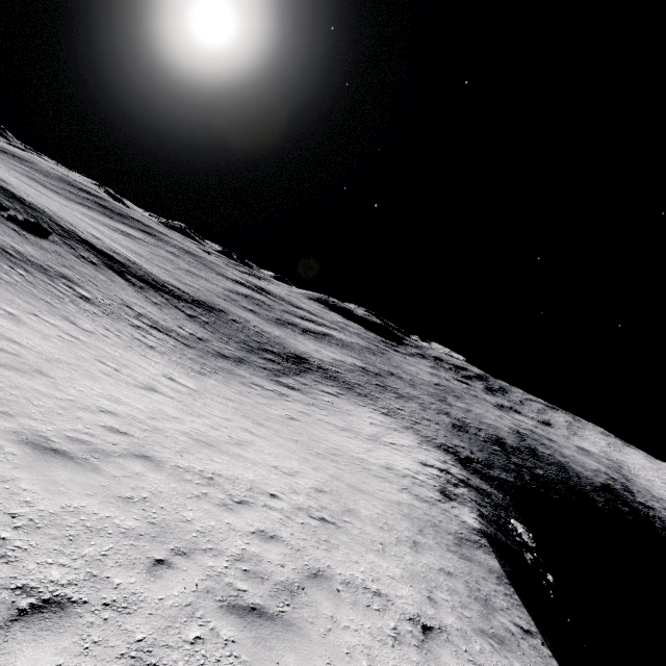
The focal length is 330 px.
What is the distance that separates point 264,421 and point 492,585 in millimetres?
10945

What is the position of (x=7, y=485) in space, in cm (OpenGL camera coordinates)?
(-419, -196, -429)

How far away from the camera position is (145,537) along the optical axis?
4.64 metres

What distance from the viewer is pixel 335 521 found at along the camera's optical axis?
8.62m

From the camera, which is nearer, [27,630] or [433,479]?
[27,630]

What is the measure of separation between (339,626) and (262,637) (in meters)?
1.44

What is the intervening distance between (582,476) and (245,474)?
6233 cm

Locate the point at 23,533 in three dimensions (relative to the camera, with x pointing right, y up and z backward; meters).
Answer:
(-3.47, -2.24, -3.73)

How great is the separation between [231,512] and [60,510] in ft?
9.47

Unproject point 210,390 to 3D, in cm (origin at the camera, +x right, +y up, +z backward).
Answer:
(-647, -306, -1762)

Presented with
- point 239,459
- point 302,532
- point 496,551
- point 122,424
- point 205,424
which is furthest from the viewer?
point 496,551

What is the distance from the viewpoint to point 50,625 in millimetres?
2965

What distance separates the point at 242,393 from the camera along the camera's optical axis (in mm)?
20859

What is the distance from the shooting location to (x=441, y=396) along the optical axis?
63875 mm

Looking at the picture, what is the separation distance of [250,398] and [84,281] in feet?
51.6

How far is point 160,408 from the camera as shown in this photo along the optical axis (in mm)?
10727

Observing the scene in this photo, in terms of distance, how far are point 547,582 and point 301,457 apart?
14.0 metres

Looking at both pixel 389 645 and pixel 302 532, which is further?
pixel 302 532

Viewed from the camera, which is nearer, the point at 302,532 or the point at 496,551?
the point at 302,532

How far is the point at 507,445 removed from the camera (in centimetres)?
4981

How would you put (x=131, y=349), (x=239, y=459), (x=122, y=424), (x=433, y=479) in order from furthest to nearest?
(x=433, y=479) > (x=131, y=349) > (x=239, y=459) > (x=122, y=424)

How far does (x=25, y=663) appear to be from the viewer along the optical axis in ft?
8.59

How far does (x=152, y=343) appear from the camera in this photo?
20.9 metres
